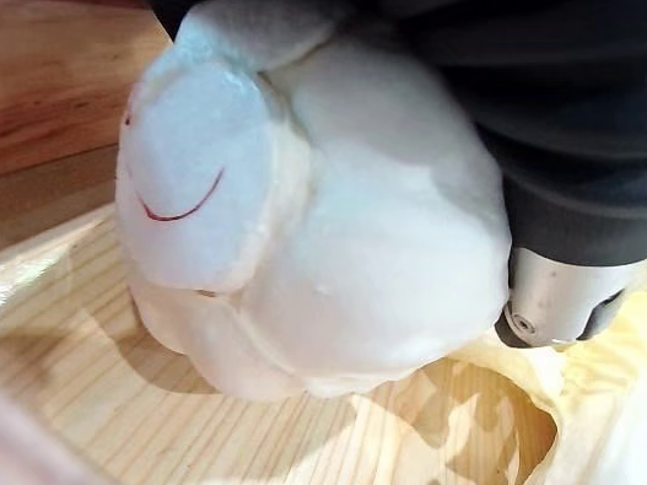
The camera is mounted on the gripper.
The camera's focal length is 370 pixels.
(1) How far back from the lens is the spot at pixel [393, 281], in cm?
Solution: 6.6 centimetres
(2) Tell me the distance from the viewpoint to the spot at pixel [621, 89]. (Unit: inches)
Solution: 1.7 inches
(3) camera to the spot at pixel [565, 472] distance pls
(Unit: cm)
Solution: 16.5 centimetres
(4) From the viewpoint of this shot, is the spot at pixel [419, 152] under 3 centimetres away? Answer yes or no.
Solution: no
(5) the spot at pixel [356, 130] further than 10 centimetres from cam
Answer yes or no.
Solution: no
